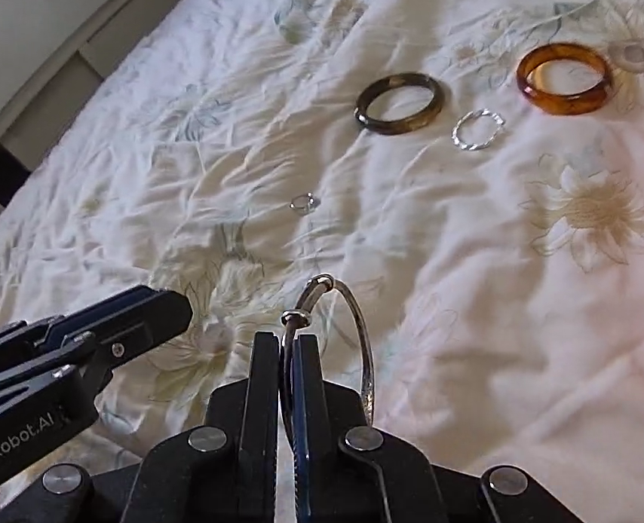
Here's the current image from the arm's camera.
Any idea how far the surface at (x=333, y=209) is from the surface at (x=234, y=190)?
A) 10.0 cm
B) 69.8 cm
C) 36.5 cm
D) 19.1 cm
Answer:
A
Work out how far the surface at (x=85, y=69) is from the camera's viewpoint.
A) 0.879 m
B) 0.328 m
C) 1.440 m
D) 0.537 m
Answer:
C
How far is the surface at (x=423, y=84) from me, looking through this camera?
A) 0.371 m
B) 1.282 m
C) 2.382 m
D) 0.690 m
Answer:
A
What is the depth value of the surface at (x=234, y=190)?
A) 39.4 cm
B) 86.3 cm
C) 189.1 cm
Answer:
A
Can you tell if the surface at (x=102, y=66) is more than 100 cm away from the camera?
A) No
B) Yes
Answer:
B
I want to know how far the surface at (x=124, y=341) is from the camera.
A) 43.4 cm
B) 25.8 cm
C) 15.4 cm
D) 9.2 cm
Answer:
C
